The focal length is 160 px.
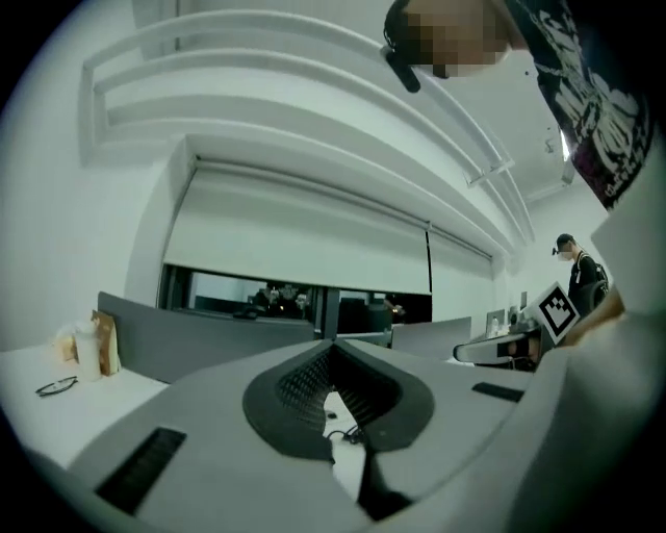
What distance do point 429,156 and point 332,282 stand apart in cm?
113.1

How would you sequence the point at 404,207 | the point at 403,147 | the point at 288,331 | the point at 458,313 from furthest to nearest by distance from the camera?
1. the point at 458,313
2. the point at 404,207
3. the point at 403,147
4. the point at 288,331

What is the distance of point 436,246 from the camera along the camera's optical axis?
4.104 ft

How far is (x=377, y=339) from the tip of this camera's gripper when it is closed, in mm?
968

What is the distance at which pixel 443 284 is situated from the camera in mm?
1203

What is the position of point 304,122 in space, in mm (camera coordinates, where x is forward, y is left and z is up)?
(668, 149, 771)

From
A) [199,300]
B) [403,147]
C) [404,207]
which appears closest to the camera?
[199,300]

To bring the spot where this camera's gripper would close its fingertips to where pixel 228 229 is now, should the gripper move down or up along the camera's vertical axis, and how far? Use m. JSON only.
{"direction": "up", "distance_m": 0.233}

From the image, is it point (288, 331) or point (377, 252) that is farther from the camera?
point (377, 252)

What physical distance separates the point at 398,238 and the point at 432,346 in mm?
733

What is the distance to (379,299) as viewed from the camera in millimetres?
988

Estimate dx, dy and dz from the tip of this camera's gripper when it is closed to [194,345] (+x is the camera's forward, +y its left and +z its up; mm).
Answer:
(234, 414, -182)

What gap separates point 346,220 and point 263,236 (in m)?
0.494

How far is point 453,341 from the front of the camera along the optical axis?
0.748 m

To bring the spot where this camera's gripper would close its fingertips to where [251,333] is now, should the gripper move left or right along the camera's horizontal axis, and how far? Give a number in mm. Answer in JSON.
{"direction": "left", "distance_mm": 247}

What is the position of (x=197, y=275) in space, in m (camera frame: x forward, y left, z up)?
(0.735, 0.769, -0.058)

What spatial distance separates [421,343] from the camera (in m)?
0.645

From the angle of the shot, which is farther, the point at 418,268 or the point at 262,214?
the point at 418,268

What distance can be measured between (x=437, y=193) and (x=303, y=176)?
1062mm

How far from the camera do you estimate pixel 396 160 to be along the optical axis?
0.876 m

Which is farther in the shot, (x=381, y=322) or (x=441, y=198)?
(x=441, y=198)

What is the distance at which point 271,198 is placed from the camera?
80.2 centimetres

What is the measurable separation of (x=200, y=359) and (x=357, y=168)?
1.073 meters

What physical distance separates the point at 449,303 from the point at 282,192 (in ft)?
5.155

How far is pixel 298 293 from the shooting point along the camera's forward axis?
89.0 centimetres

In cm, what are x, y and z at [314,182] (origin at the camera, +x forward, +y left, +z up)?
(87.0, 10.3, 49.2)

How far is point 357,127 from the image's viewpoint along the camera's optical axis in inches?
27.96
